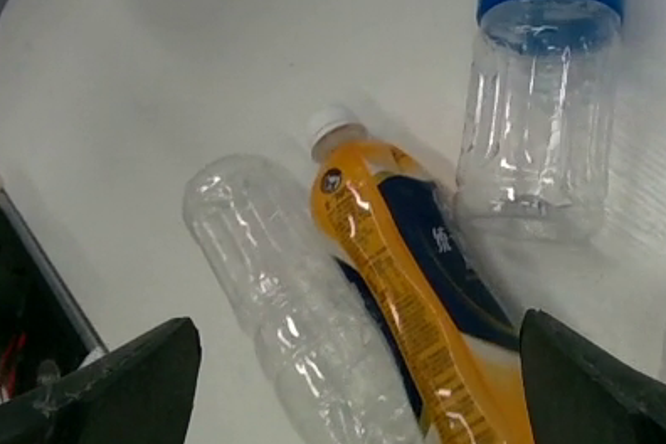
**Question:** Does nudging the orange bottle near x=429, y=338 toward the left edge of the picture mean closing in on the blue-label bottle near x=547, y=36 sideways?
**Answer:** No.

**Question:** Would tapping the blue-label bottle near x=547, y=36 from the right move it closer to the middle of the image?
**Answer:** Yes.

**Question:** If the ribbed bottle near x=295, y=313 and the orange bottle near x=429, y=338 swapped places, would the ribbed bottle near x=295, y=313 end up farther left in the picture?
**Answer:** No.

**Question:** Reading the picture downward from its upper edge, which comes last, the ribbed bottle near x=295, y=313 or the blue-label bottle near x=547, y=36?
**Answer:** The ribbed bottle.

